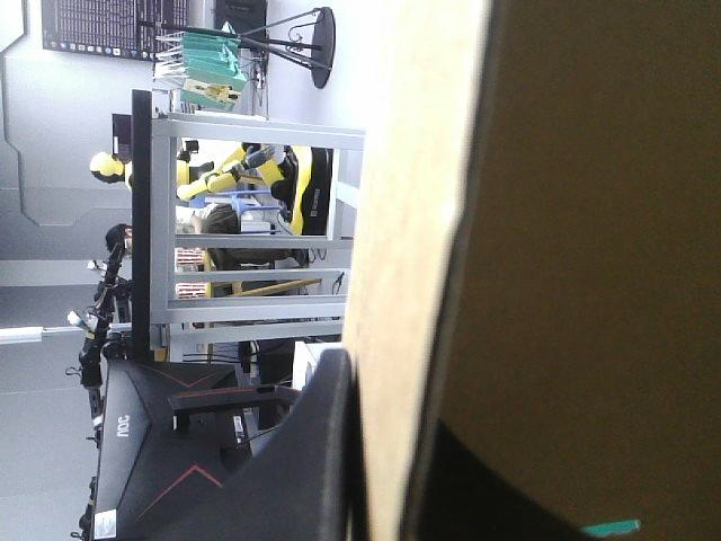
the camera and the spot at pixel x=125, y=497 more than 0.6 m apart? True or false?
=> True
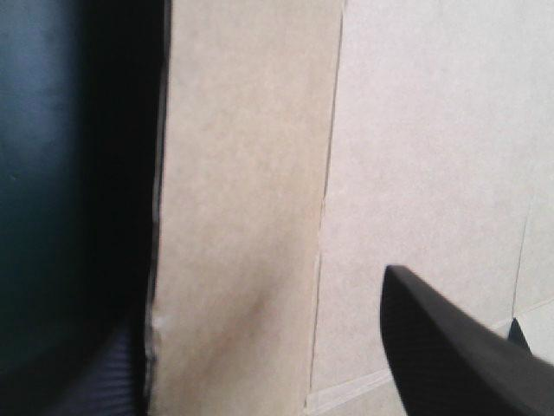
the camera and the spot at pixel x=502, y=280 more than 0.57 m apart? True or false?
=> False
